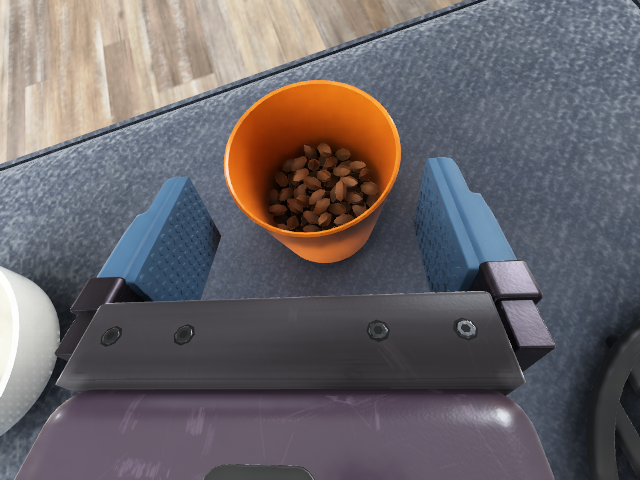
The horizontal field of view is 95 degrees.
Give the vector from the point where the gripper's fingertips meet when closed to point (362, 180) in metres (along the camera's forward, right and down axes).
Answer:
(0.045, 0.030, -0.019)

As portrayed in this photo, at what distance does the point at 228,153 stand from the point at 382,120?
73mm

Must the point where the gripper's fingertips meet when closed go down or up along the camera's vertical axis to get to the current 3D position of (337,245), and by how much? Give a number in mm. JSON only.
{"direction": "down", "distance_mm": 20}

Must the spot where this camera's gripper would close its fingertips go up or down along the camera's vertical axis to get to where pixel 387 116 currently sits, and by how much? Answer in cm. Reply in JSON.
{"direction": "up", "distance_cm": 3.9}

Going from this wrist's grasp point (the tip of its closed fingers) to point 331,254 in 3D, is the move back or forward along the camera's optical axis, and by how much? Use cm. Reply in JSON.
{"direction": "forward", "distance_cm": 3.6}

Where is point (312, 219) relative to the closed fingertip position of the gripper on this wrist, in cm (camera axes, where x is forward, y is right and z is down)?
(4.1, 0.0, 0.5)

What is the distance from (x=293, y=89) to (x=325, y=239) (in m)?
0.08

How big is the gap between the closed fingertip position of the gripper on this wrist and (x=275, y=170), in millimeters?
64

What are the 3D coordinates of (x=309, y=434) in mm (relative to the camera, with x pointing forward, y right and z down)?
(50, -2, 34)

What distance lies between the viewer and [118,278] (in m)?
0.09

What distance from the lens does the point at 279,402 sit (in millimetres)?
55

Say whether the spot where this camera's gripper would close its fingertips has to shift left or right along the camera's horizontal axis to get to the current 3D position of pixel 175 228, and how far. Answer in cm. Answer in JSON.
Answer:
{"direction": "left", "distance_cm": 4.9}

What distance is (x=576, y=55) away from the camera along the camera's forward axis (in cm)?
22.2

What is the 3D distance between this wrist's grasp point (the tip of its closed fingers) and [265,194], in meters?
0.06

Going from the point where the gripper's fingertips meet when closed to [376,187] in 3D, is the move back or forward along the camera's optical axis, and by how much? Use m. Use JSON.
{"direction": "forward", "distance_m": 0.036}

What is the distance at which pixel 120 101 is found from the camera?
870 millimetres

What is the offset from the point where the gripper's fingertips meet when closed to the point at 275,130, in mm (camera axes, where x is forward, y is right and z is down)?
(31, -20, -44)

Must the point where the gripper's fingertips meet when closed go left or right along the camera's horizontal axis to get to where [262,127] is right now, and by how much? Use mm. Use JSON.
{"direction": "left", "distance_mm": 25}

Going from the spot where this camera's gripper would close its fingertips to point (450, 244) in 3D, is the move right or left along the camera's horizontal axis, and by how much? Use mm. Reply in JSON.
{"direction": "right", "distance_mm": 45}
